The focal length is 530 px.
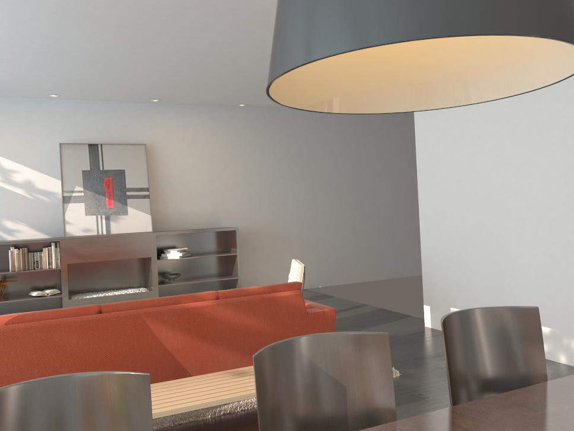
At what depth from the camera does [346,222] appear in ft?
31.6

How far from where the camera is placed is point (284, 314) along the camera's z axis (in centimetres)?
377

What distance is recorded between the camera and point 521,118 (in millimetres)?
4646

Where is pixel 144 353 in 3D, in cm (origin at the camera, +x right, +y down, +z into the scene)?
(-91, 88, 338)

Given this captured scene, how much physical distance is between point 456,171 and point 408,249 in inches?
196

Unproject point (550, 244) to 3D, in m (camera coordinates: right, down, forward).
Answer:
(2.23, 0.24, 4.45)

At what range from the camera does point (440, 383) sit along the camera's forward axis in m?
4.08

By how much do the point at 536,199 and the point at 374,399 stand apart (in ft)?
11.4

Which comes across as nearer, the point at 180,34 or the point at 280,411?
the point at 280,411

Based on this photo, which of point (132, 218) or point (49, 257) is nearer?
point (49, 257)

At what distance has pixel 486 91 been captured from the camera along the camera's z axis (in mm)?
1168

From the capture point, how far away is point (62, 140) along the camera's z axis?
762 cm

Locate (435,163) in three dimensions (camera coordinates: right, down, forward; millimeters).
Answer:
(1607, -563, 5684)

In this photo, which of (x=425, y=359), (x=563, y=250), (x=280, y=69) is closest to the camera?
(x=280, y=69)

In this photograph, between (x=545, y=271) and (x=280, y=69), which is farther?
(x=545, y=271)

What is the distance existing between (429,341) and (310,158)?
4722 millimetres

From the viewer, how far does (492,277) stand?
16.5 ft

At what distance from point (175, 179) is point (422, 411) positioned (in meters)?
5.78

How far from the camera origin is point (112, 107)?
7.92m

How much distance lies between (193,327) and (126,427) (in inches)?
82.3

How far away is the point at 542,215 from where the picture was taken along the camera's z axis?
177 inches

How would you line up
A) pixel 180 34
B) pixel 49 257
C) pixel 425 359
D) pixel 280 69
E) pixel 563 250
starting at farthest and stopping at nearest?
pixel 49 257
pixel 180 34
pixel 425 359
pixel 563 250
pixel 280 69

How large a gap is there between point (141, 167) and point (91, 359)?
502 centimetres
